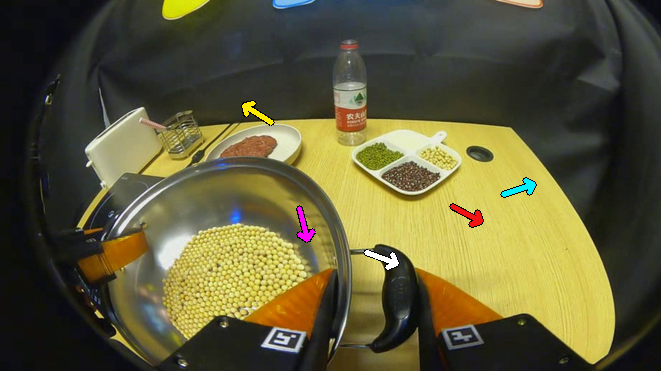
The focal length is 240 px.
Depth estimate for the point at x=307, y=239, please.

Approx. 0.207 meters

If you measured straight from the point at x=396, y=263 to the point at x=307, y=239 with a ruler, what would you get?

Approx. 0.103 meters

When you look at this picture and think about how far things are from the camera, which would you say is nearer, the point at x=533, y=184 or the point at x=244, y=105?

The point at x=533, y=184

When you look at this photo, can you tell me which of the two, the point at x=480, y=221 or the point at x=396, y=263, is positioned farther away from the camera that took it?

The point at x=480, y=221

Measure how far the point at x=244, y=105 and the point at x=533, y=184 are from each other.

Approx. 0.720 meters

